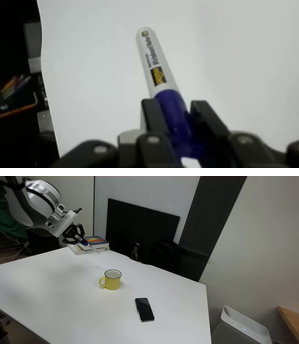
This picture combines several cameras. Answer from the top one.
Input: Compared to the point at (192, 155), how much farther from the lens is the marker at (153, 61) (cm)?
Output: 5 cm
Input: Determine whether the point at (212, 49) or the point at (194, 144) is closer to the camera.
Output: the point at (194, 144)
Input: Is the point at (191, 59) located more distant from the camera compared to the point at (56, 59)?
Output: no
